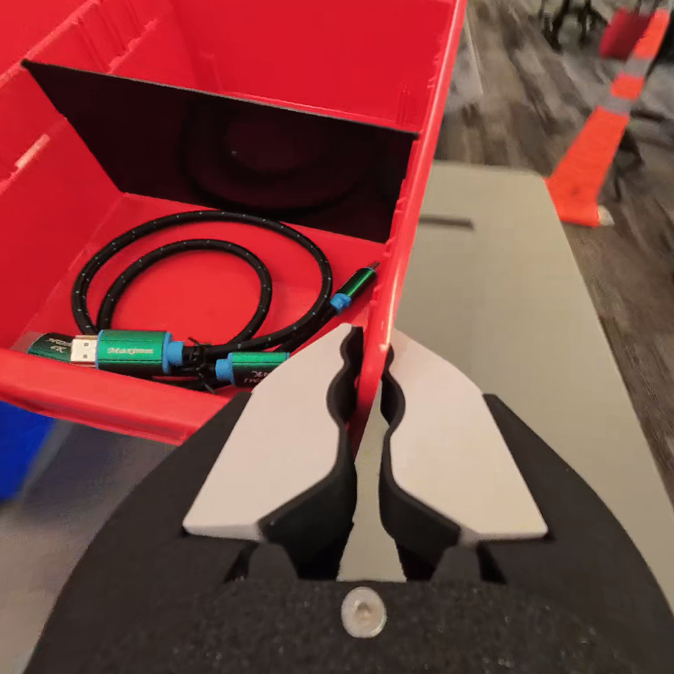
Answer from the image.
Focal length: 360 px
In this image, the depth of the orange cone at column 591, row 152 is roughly 152.5 centimeters.
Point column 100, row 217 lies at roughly 25.3 centimeters from the camera.
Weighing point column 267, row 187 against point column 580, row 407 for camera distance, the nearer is point column 267, row 187.
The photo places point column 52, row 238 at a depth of 22.5 centimeters.
